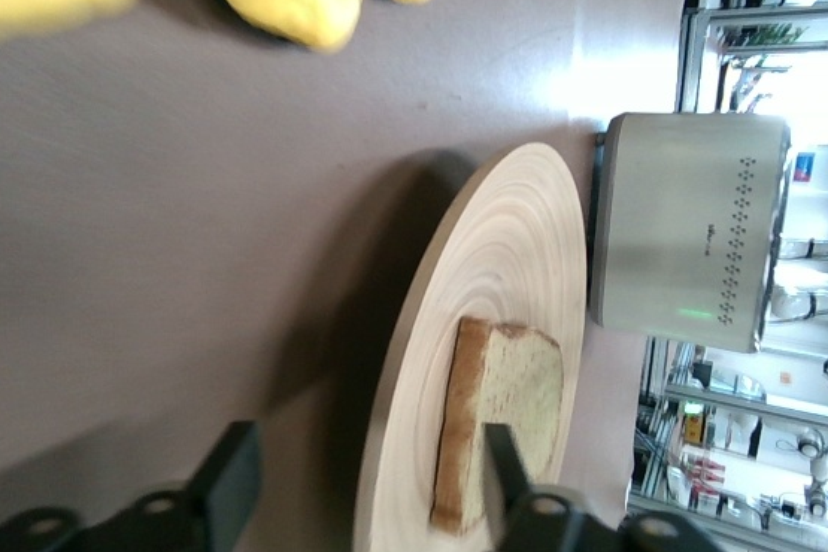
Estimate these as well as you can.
How far are you from the bread at (506, 379)? Measure from the fingertips. 13.3 cm.
